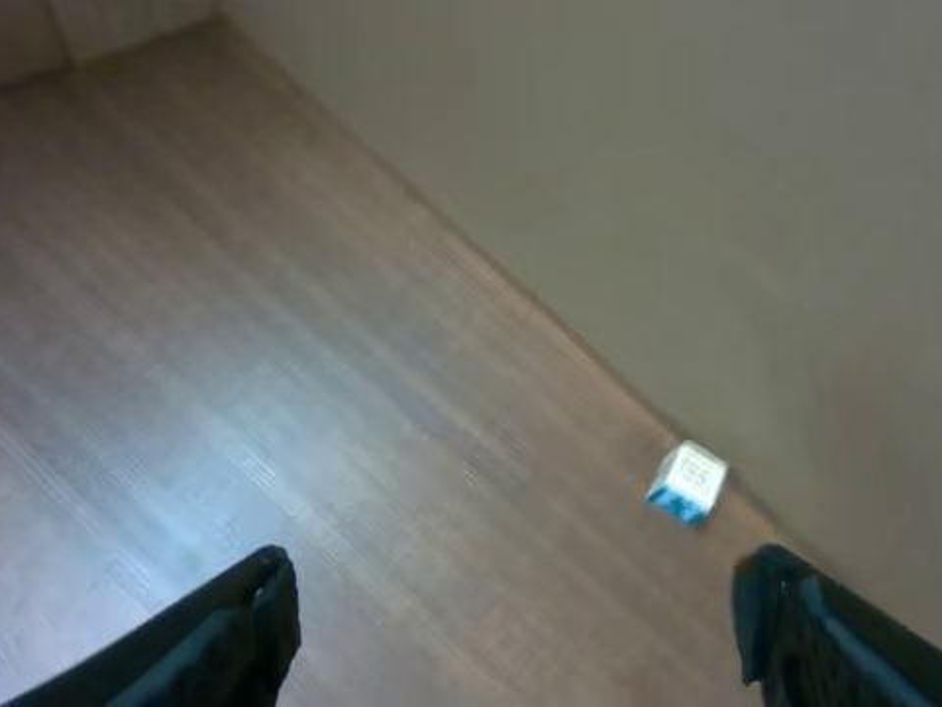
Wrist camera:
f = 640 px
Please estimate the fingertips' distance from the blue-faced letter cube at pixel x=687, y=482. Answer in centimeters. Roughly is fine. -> About 29 centimeters
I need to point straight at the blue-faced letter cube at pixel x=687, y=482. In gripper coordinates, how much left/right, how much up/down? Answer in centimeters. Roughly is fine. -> Right 9 centimeters, down 15 centimeters
